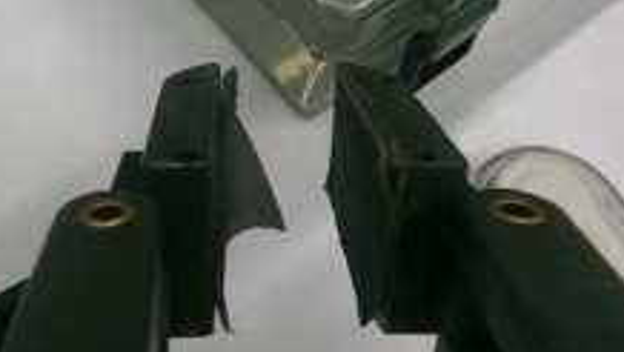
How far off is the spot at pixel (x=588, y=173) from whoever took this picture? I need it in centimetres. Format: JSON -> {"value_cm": 15.9}
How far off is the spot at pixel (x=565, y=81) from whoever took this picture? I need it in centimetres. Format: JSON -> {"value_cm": 19.0}
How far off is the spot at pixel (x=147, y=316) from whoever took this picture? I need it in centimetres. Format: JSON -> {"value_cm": 6.0}
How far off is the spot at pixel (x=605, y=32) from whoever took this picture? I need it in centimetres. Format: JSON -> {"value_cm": 20.1}
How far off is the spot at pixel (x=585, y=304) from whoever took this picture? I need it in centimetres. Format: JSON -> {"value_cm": 6.6}
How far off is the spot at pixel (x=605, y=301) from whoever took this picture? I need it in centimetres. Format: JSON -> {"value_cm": 6.7}
